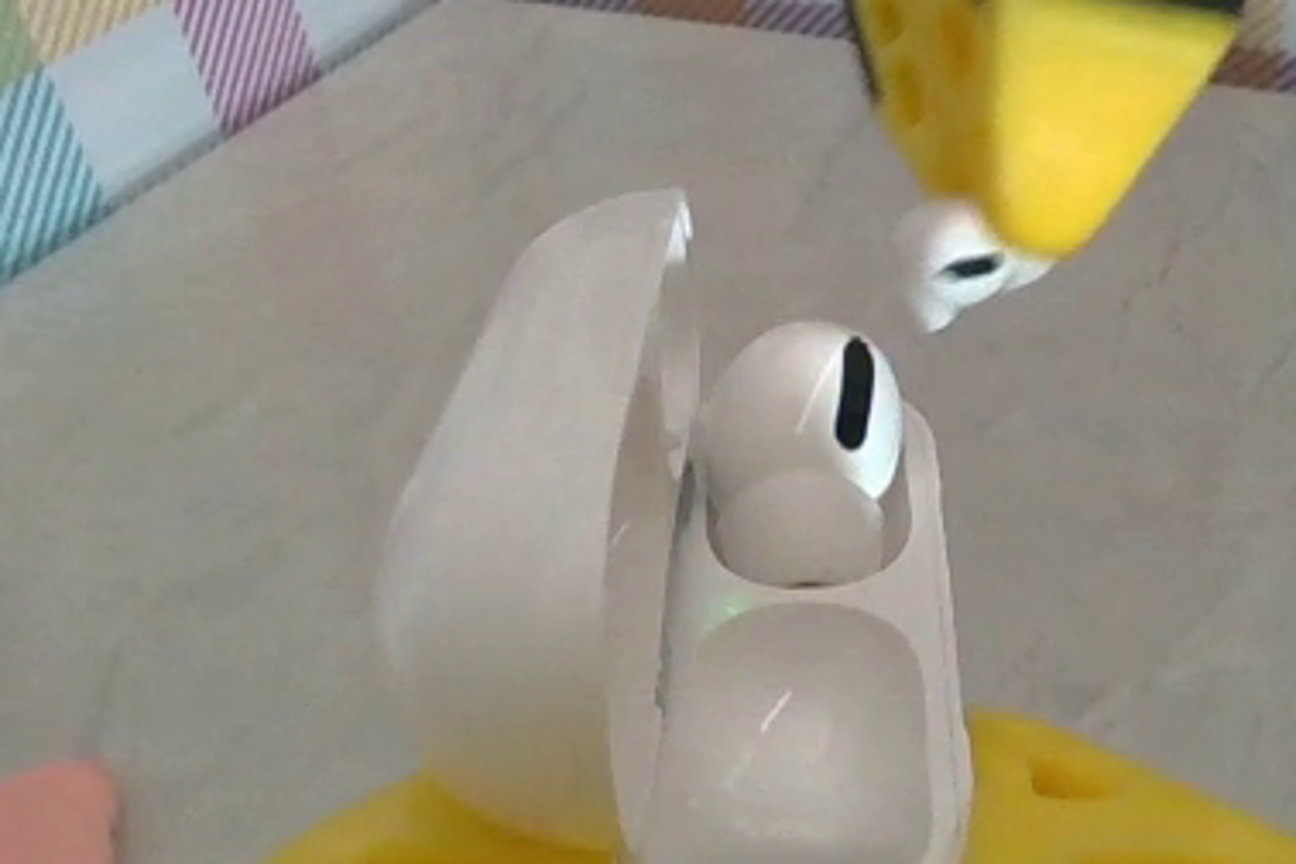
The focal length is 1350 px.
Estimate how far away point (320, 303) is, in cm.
62.8
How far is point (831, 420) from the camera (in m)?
0.097
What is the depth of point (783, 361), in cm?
9.9
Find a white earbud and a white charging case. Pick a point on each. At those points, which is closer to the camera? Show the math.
White earbud: pixel (800, 426), depth ≈ 9.6 cm
White charging case: pixel (756, 742), depth ≈ 7.6 cm
Comparison: 7.6 < 9.6
Answer: white charging case
